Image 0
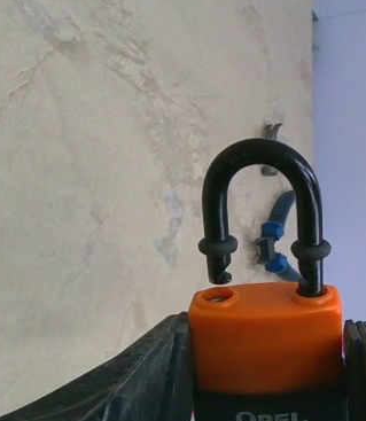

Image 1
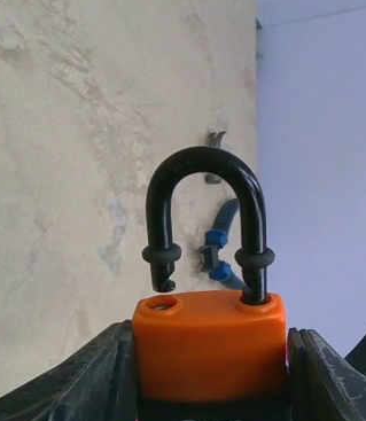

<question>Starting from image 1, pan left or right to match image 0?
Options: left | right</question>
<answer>left</answer>
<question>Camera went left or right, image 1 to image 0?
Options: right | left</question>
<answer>left</answer>
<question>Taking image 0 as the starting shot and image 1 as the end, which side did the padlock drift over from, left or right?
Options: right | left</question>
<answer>right</answer>
